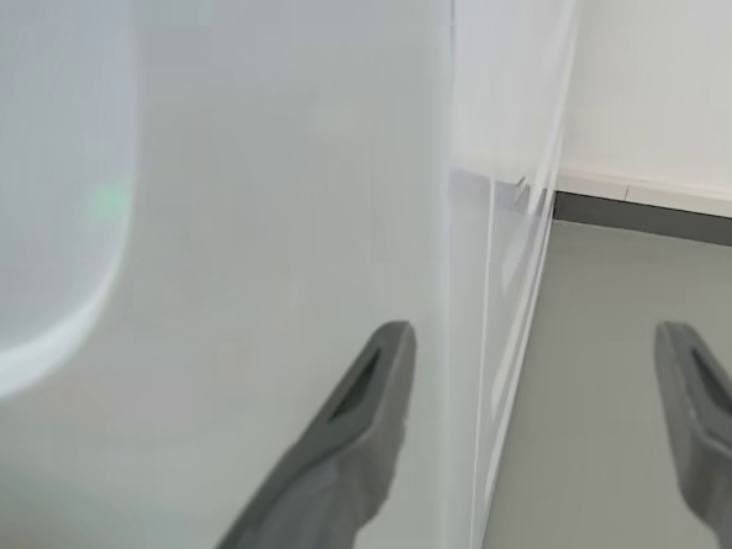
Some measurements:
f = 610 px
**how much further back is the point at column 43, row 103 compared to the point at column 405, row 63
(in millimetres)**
72 mm

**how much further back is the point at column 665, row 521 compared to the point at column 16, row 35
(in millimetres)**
275 mm

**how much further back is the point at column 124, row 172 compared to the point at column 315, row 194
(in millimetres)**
30 mm

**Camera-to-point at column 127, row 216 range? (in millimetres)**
193 mm

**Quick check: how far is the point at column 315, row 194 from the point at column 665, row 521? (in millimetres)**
463 mm

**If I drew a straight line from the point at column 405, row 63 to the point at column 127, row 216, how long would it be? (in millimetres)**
100 mm

